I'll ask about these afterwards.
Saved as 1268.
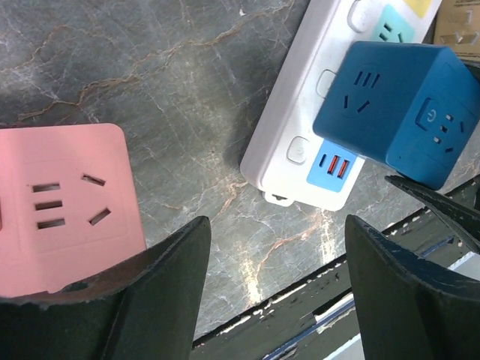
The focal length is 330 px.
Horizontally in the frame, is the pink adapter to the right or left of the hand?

left

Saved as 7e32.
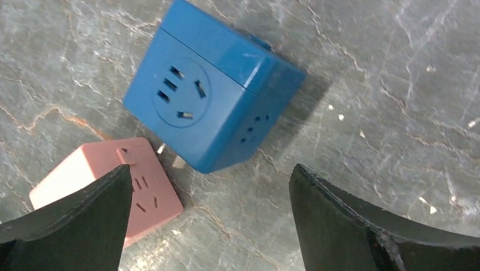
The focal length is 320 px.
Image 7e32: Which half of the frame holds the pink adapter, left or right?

left

